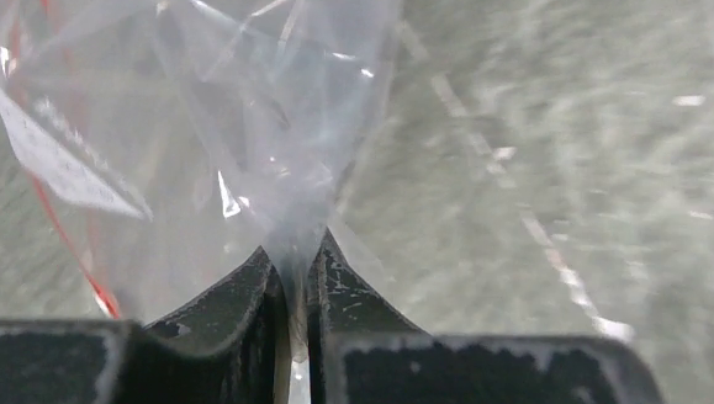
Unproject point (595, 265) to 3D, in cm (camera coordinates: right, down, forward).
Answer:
(14.1, 3.7, 32.8)

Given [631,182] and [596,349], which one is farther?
[631,182]

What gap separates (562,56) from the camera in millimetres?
329

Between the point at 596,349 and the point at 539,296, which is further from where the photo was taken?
the point at 539,296

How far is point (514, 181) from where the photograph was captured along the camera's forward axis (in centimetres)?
33.2

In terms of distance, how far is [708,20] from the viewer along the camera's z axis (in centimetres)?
32.3

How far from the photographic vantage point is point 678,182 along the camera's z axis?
1.063 ft

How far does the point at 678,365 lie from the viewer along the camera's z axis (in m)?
0.32

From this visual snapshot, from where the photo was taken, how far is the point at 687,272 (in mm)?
324

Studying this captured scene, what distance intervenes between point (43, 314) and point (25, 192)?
0.281ft

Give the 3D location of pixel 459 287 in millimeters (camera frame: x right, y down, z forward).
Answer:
(62, 52, 334)

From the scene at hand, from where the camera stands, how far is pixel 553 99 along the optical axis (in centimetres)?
33.0

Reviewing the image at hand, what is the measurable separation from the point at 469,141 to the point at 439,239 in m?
0.06

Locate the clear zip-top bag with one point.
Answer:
(210,105)

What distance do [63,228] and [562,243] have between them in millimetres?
311

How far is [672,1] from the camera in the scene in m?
0.32

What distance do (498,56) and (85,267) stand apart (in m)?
0.30
